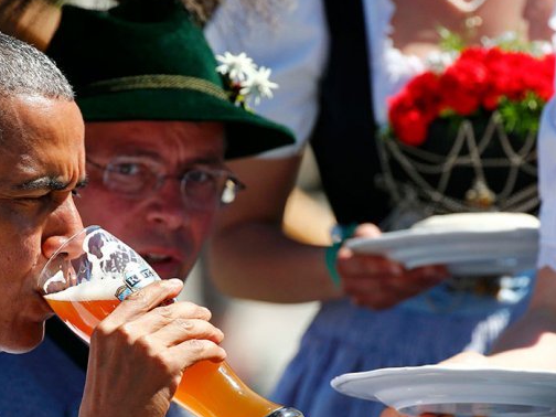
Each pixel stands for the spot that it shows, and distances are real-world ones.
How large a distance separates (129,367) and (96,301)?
309 mm

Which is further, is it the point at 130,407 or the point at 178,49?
the point at 178,49

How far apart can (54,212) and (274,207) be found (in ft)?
12.9

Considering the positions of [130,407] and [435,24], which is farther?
[435,24]

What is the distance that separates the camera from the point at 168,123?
6.51 meters

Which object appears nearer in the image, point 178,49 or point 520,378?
point 520,378

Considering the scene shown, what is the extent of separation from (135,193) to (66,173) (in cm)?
209

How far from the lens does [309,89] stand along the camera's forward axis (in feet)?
25.9

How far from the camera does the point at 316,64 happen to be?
786cm

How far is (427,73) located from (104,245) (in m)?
3.45

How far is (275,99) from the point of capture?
7.79 meters

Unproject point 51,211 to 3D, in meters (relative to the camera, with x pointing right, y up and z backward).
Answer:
(-0.31, 0.00, -4.27)

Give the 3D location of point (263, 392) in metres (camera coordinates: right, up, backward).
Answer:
(-0.07, -0.82, -13.79)

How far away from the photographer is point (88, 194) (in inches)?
248

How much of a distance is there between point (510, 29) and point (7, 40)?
377 centimetres

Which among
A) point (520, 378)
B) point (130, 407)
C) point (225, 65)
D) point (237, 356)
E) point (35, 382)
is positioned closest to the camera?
point (130, 407)

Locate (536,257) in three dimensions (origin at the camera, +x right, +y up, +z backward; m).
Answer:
(0.58, -0.11, -6.85)

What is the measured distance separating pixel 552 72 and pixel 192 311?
3.68 meters

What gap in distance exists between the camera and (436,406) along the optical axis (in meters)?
5.24

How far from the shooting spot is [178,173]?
6454mm

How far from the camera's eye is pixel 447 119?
7666 mm

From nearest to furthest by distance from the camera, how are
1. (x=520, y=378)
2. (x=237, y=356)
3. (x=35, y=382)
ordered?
1. (x=520, y=378)
2. (x=35, y=382)
3. (x=237, y=356)

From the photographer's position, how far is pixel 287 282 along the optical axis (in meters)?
7.95
